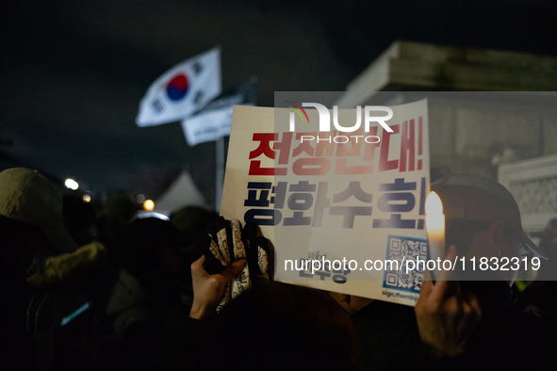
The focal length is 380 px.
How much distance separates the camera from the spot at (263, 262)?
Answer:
about 75.3 centimetres
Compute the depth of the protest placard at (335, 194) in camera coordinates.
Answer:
about 75.2 centimetres
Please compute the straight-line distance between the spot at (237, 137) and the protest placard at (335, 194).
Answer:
about 24.5 centimetres
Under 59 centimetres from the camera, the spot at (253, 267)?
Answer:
no
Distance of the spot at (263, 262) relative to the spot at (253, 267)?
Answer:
about 2.3 centimetres
